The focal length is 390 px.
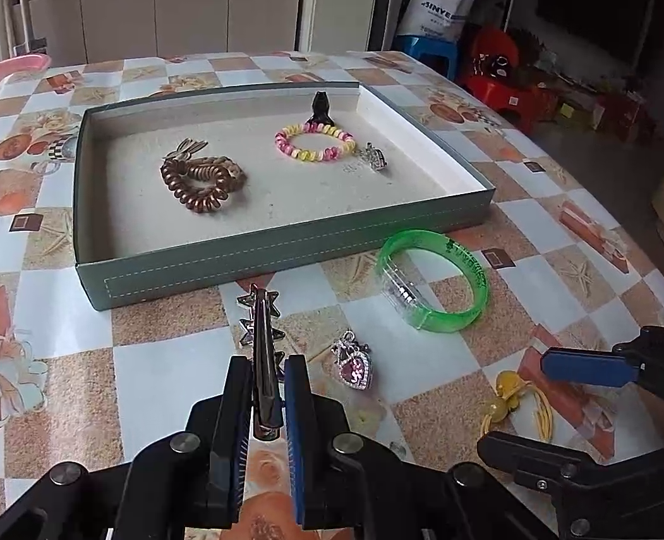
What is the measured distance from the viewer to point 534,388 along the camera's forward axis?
20.4 centimetres

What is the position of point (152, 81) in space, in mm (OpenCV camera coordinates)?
(-220, -243, 415)

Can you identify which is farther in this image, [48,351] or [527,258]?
[527,258]

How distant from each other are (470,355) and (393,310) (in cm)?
5.4

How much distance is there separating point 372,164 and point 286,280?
14.9 cm

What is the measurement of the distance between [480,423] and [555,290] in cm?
14.3

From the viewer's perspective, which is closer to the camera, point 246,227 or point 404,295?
point 404,295

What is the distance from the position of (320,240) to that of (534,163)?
0.336m

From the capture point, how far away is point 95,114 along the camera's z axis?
282 mm

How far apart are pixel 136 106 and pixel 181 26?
4.200 feet

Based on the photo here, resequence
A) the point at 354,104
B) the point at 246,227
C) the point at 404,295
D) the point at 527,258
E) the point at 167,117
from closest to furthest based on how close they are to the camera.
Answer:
the point at 404,295, the point at 246,227, the point at 527,258, the point at 167,117, the point at 354,104

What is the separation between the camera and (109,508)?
0.059 meters

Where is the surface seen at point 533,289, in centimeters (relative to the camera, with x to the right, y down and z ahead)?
(15.2, 1.4, 26.4)

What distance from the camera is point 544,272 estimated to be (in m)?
0.282

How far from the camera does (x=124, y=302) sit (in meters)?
0.188

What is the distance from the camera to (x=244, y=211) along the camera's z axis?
0.844 feet

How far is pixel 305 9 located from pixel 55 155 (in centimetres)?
141.3

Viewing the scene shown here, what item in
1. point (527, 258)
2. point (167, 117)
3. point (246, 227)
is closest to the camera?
point (246, 227)

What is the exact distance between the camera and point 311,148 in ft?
1.082

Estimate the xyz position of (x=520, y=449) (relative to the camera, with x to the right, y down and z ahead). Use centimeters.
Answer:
(8.1, 7.3, 13.6)

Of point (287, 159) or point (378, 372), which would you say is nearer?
point (378, 372)

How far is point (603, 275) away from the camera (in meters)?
0.297

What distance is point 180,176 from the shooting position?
27.0 cm
